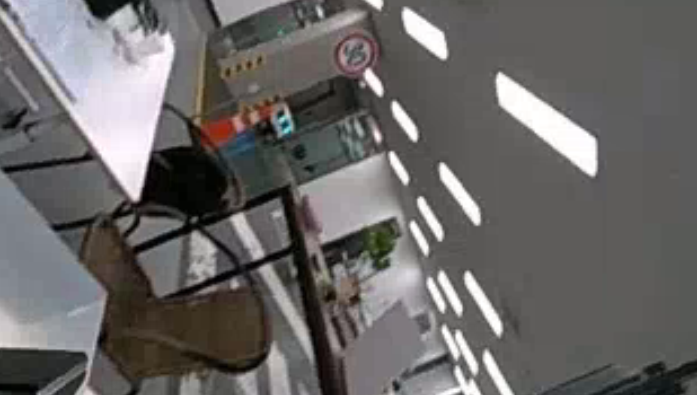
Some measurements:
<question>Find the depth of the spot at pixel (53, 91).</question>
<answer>The spot at pixel (53, 91) sits about 88.6 cm away.</answer>
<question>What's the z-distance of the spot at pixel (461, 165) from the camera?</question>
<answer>I'd estimate 569.5 cm.</answer>
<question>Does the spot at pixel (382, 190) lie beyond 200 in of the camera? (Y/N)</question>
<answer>Y.</answer>
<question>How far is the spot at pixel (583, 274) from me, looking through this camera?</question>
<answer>404.5 cm, roughly.</answer>
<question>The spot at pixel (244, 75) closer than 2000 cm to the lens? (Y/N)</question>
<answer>Y.</answer>
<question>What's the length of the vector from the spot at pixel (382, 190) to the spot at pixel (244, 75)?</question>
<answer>My estimate is 332.0 cm.</answer>
